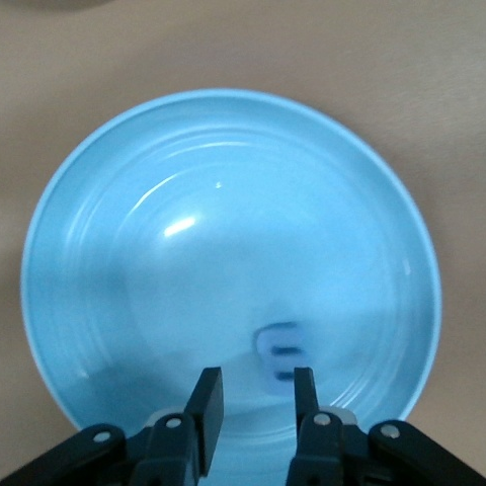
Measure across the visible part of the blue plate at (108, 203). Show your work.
Actual span ≈ 19.6 cm
Edge pixels: (47, 384), (405, 189)
Span in pixels = √((405 - 47)² + (384 - 189)²) = 408 px
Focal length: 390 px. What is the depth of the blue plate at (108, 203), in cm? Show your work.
Distance from the camera = focal length · actual span / span in pixels = 390 · 19.6 / 408 = 18.7 cm
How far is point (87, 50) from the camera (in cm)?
19.1
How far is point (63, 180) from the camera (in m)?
0.179
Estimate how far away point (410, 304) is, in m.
0.178
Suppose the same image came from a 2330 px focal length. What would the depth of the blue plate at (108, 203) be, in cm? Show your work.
Distance from the camera = focal length · actual span / span in pixels = 2330 · 19.6 / 408 = 111.9 cm
